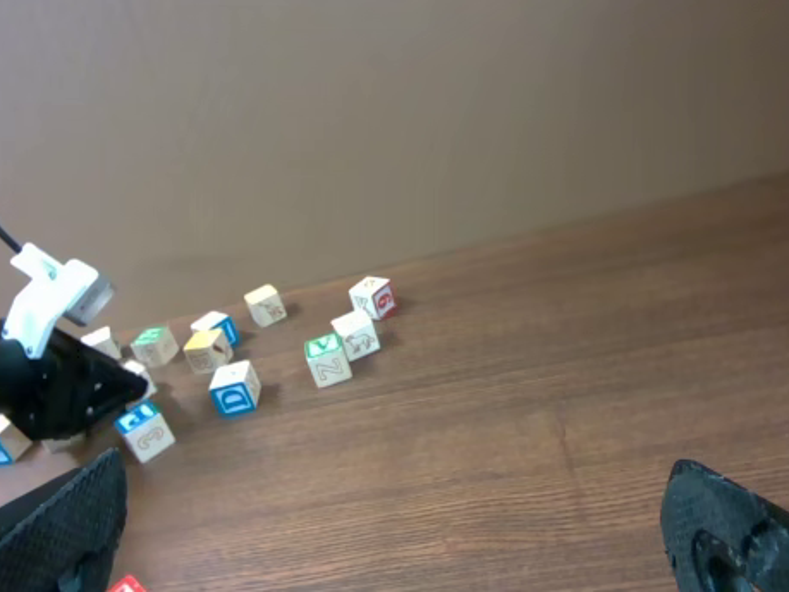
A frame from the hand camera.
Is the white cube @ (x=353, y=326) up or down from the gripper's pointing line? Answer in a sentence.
In the gripper frame, the vertical direction toward the white cube @ (x=353, y=326) is down.
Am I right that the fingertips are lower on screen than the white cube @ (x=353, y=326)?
Yes.
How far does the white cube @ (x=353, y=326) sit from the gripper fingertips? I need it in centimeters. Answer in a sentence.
Distance from the claw tips to the white cube @ (x=353, y=326) is estimated at 38.4 cm.
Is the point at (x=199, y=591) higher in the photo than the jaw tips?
No.
